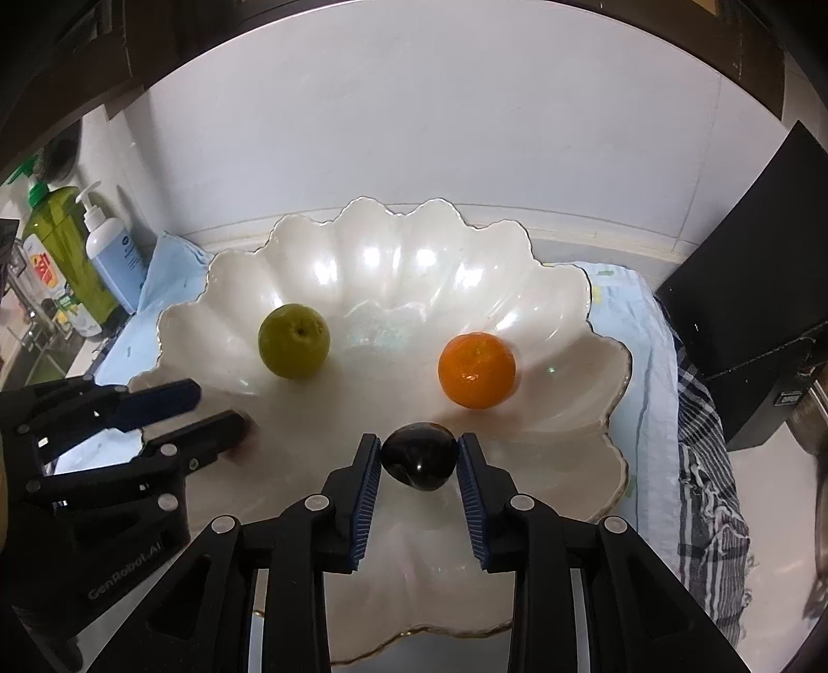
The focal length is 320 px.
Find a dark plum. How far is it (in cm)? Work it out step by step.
Pixel: (419, 454)
Edges: (386, 438), (454, 469)
Apparent size = √((454 - 386)² + (469 - 438)²) = 75 px
Physical size ≈ 2.7 cm
Distance from the camera = focal length × physical size / apparent size = 320 × 2.7 / 75 = 11.5 cm
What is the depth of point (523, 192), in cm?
22.8
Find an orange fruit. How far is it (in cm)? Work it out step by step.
Pixel: (476, 371)
Edges: (439, 379), (516, 362)
Apparent size = √((516 - 439)² + (379 - 362)²) = 79 px
Physical size ≈ 4.5 cm
Distance from the camera = focal length × physical size / apparent size = 320 × 4.5 / 79 = 18.2 cm
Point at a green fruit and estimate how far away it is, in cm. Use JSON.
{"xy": [293, 340], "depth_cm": 17.9}
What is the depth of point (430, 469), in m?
0.11
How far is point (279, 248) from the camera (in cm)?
22.8
